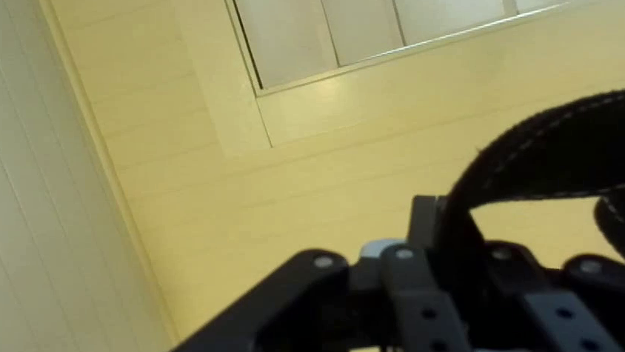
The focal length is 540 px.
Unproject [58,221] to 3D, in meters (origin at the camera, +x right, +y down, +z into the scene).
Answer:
(-0.478, 0.086, 1.050)

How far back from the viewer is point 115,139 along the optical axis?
46.55 inches

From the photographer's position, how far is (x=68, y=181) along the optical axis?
42.99 inches

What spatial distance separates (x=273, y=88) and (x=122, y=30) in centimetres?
33.0

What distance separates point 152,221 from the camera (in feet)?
4.00

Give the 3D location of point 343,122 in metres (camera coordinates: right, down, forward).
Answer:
(0.064, -0.110, 1.109)

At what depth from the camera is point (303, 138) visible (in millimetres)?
1128

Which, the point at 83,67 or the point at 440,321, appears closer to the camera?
the point at 440,321

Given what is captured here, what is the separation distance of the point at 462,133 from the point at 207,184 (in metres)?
0.55

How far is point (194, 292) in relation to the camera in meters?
1.25

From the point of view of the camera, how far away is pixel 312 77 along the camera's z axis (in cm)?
109.5

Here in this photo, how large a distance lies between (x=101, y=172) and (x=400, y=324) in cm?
118.0

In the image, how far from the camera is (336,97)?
109.9 centimetres

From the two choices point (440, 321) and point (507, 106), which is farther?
point (507, 106)

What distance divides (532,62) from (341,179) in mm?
444

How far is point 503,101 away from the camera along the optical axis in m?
1.05

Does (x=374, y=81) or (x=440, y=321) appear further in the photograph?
(x=374, y=81)

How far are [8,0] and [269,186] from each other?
61.0 centimetres

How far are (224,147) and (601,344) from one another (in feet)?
3.59

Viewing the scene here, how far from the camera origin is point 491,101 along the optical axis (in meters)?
1.06

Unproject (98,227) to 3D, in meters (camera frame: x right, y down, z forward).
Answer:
(-0.438, 0.106, 1.143)
